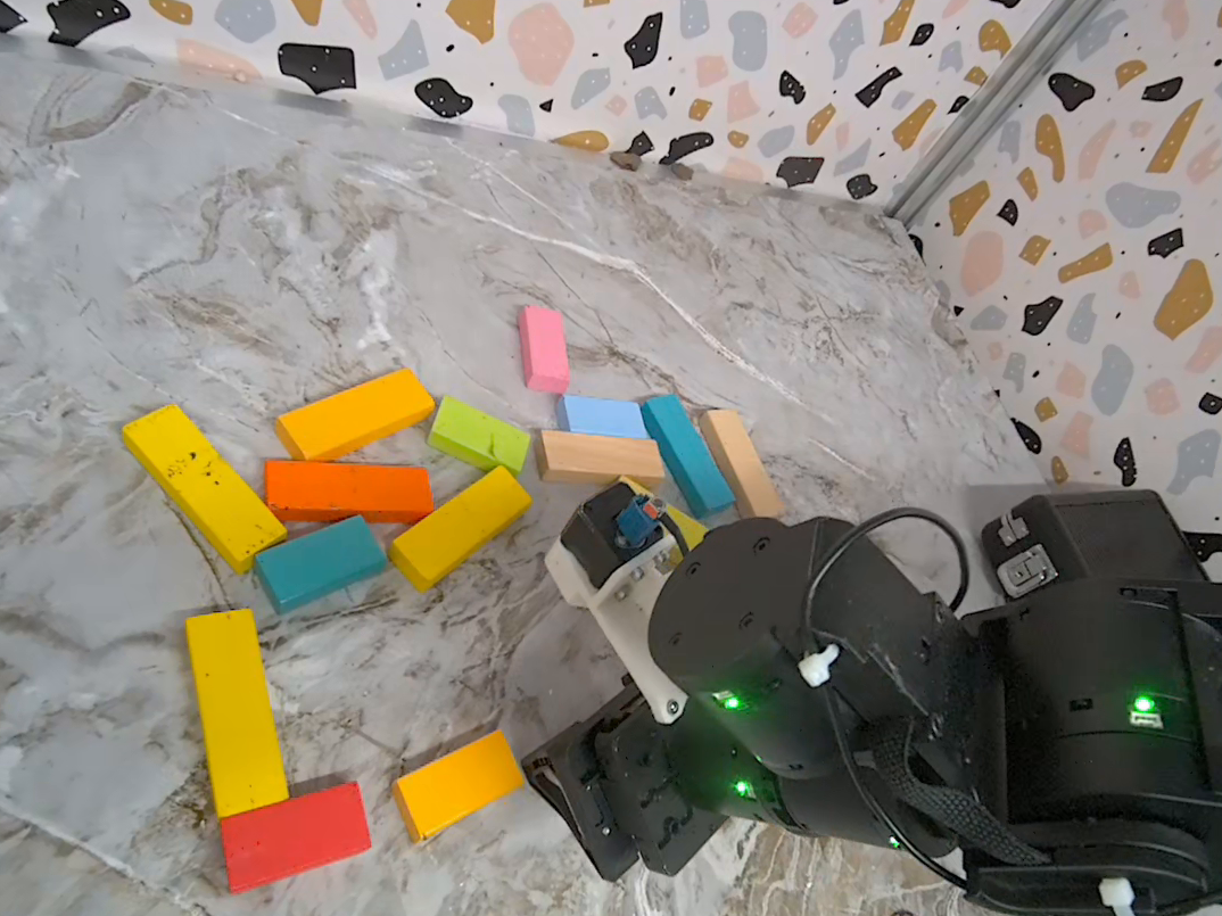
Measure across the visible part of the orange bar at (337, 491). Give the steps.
Real span ≈ 8.8 cm
Endpoints: (265, 491), (431, 493)
Span in the image = √((431 - 265)² + (493 - 491)²) = 166 px
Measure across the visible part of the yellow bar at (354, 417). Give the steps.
Real span ≈ 8.9 cm
Endpoints: (286, 445), (426, 390)
Span in the image = √((426 - 286)² + (445 - 390)²) = 150 px
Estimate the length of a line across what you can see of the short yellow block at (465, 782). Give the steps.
Real span ≈ 6.2 cm
Endpoints: (402, 814), (515, 758)
Span in the image = √((515 - 402)² + (814 - 758)²) = 126 px
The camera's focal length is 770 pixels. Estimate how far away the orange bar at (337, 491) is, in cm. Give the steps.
Distance = focal length · real span / span in the image = 770 · 8.8 / 166 = 40.8 cm
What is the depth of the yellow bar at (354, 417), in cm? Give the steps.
Distance = focal length · real span / span in the image = 770 · 8.9 / 150 = 45.7 cm
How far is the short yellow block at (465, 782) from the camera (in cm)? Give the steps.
Distance = focal length · real span / span in the image = 770 · 6.2 / 126 = 37.9 cm
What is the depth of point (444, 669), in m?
0.415
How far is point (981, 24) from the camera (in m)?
0.713
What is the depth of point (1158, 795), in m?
0.193
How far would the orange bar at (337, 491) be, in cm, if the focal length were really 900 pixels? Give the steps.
Distance = focal length · real span / span in the image = 900 · 8.8 / 166 = 47.7 cm
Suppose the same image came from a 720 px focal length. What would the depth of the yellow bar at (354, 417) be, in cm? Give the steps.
Distance = focal length · real span / span in the image = 720 · 8.9 / 150 = 42.7 cm
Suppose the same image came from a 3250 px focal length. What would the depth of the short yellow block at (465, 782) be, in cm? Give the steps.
Distance = focal length · real span / span in the image = 3250 · 6.2 / 126 = 159.9 cm
